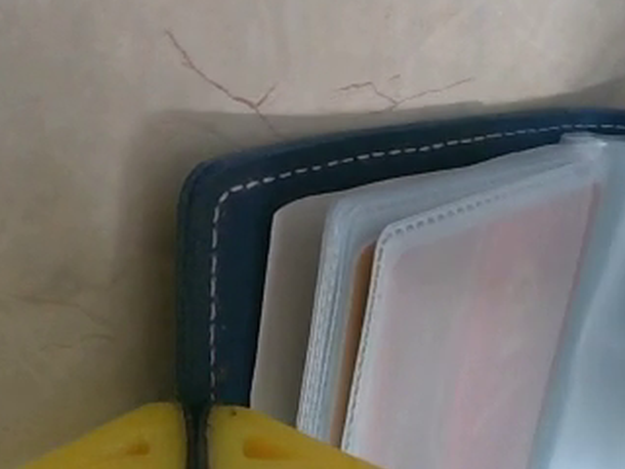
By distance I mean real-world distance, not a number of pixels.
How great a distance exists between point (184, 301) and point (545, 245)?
6.5cm

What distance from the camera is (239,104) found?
0.297ft

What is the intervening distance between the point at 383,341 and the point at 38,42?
0.060 meters

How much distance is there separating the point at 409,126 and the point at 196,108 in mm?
36

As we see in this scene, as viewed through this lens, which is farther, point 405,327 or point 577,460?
point 577,460

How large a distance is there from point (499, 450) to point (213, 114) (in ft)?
0.278

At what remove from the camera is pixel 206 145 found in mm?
90

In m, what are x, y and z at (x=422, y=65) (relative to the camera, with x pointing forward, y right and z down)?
(0.109, 0.015, -0.024)

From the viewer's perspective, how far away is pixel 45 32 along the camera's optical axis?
71 mm

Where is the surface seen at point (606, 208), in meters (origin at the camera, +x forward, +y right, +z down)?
(0.138, 0.049, -0.005)

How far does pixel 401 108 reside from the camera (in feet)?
0.360

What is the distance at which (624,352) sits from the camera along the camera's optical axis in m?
0.161

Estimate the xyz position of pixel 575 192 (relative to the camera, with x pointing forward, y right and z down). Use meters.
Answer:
(0.130, 0.041, -0.007)

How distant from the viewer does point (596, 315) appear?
15.0 cm

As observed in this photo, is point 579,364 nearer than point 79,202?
No

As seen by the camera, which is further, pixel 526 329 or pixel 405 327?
pixel 526 329

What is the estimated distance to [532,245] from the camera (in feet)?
0.413

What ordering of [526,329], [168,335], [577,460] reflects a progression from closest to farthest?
[168,335] < [526,329] < [577,460]

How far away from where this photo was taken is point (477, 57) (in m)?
0.117

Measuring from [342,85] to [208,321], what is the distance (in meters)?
0.035

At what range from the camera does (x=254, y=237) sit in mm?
92

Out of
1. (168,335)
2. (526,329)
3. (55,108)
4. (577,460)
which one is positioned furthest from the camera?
(577,460)

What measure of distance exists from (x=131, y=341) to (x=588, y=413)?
4.02 inches
